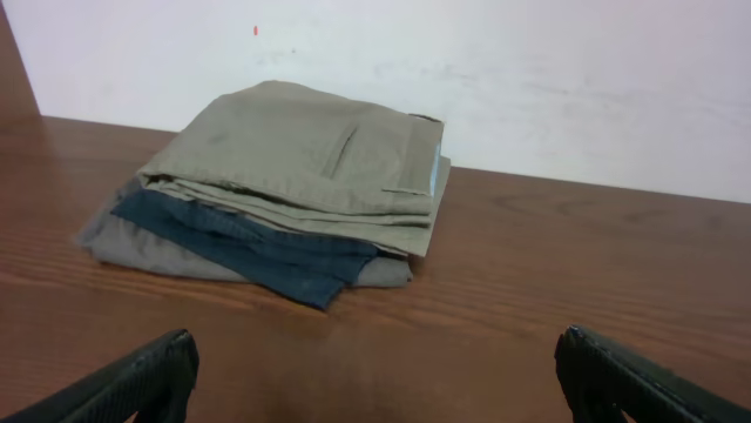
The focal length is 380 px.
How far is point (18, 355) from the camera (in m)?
0.258
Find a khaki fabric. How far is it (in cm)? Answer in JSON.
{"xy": [296, 152], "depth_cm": 40.7}
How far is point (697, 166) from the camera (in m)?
0.603
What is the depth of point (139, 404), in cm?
7.5
